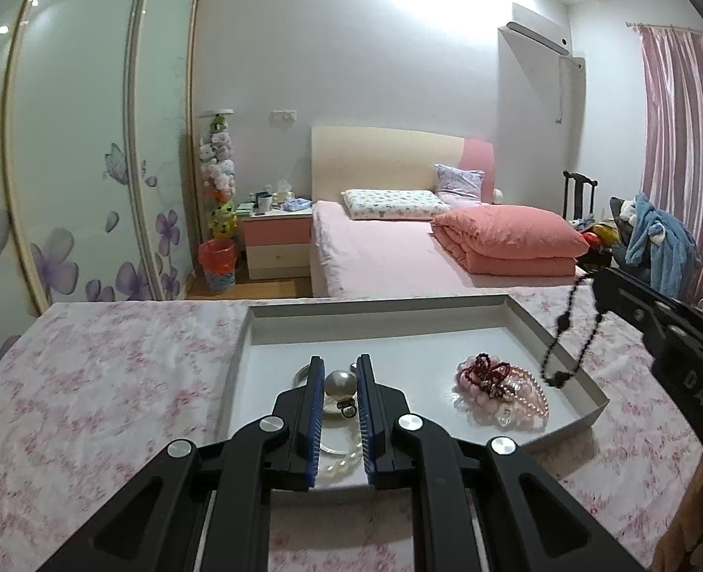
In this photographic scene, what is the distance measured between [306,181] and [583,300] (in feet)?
6.592

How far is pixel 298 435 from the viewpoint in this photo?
2.86 inches

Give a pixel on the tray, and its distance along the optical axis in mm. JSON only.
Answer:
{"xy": [582, 388], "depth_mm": 225}

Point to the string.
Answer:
[564,339]

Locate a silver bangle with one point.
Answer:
(303, 373)

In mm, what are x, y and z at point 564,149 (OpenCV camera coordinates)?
(2196, -1392, 2296)

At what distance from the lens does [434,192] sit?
2215mm

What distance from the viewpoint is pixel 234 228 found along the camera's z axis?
1.960 m

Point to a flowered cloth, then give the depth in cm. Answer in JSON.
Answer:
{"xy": [96, 388], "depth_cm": 21.6}

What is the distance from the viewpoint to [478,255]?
1.200 metres

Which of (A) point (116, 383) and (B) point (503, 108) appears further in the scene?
(B) point (503, 108)

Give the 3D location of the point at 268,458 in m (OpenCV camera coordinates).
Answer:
(-0.020, 0.043, 0.065)

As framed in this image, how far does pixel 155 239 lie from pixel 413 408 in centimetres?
163.1

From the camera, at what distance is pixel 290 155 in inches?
79.29

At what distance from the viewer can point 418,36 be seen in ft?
5.609

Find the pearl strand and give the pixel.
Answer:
(341, 461)

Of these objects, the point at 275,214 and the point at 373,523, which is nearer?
the point at 373,523

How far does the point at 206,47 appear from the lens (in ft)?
4.910

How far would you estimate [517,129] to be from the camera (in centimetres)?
215.3

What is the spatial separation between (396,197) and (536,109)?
5.886ft

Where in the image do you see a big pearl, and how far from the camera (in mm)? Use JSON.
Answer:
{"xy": [340, 383], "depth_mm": 121}

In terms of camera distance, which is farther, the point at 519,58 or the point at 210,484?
the point at 519,58

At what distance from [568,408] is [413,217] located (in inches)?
67.16
